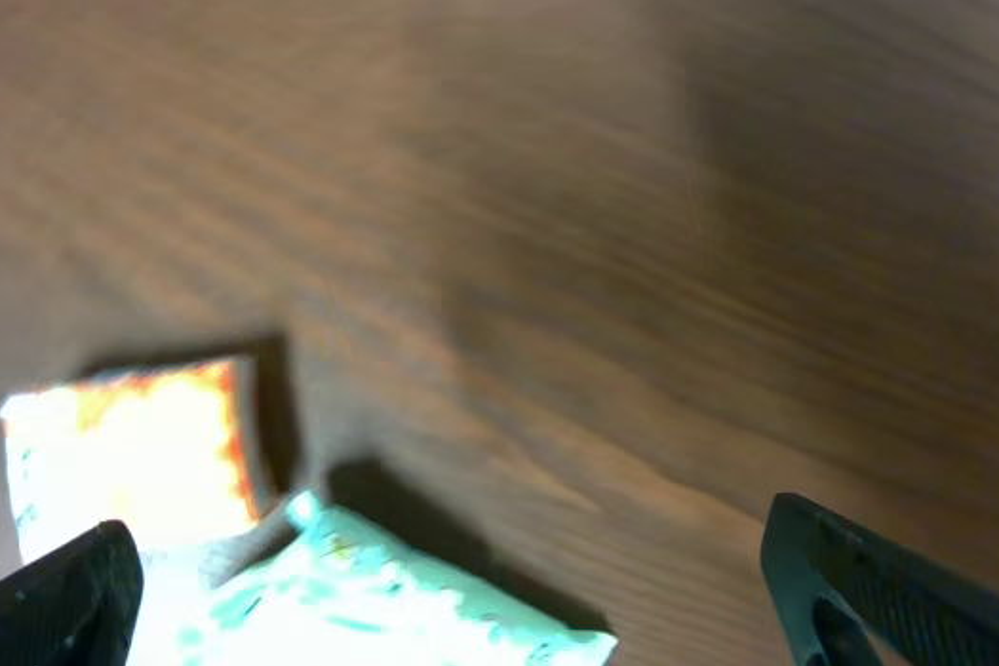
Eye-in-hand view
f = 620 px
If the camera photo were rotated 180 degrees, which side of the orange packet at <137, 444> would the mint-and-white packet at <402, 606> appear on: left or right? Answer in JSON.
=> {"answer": "left"}
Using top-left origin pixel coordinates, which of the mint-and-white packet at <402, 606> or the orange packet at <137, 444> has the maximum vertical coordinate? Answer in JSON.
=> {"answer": "the mint-and-white packet"}
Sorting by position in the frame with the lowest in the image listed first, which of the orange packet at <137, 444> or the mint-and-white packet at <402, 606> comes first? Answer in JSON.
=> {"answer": "the mint-and-white packet"}
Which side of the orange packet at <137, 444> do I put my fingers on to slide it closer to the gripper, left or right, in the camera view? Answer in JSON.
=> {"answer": "left"}
